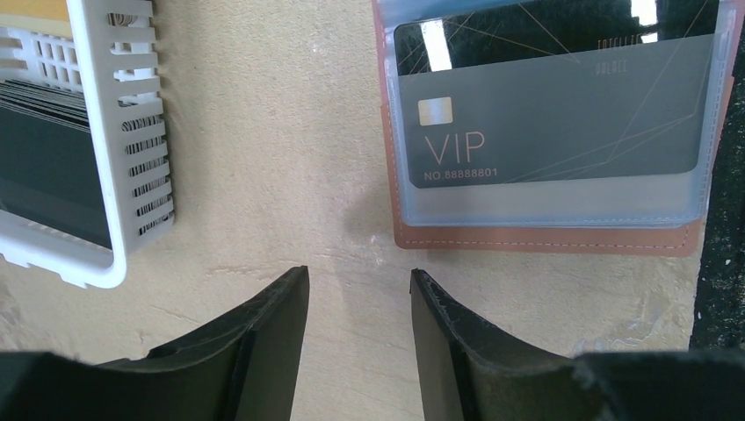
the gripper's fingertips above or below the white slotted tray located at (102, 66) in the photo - Below.
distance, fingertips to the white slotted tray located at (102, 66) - 117 millimeters.
